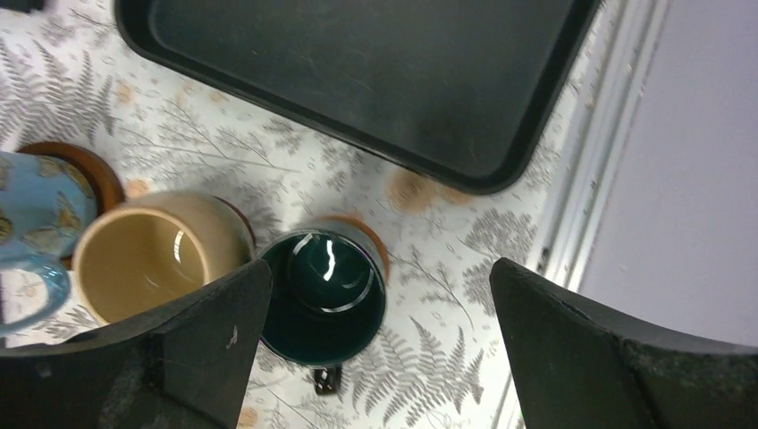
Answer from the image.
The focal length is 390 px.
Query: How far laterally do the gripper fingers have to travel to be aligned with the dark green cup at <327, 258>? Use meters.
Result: Left by 0.045 meters.
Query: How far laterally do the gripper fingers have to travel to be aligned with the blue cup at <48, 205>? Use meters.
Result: Left by 0.235 meters.
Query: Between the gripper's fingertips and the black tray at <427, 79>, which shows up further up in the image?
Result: The black tray at <427, 79>.
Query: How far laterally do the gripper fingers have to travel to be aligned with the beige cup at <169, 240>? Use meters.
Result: Left by 0.168 meters.
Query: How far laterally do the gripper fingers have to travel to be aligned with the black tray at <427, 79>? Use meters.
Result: Right by 0.037 meters.
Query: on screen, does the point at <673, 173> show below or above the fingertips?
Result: Above.
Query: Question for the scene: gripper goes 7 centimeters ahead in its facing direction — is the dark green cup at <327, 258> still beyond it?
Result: Yep.
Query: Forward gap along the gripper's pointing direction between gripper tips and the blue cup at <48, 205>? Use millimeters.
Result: About 98 millimeters.
